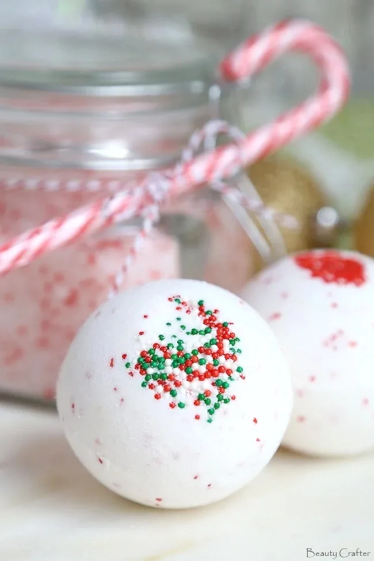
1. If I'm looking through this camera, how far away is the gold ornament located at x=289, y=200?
0.424 meters
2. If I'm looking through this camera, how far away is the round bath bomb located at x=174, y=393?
0.284 meters
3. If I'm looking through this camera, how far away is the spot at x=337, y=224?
0.430 meters
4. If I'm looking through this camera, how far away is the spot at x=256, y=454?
0.291 meters
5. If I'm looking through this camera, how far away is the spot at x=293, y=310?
0.325 meters
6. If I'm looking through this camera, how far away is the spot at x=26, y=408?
0.366 meters
